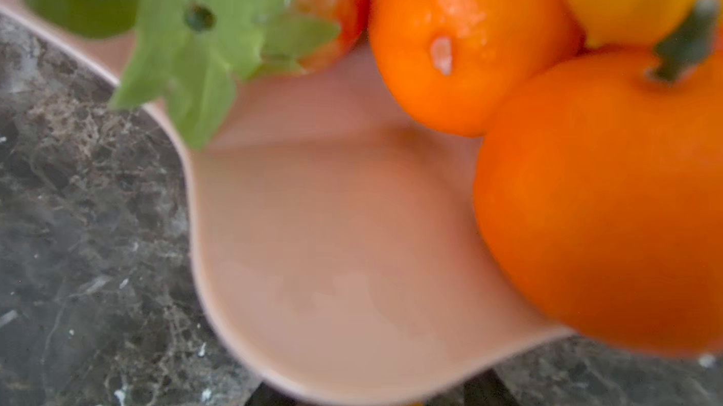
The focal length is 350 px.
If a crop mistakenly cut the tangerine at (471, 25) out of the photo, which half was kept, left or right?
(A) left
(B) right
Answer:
A
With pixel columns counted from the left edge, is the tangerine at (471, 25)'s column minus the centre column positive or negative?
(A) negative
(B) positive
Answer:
B
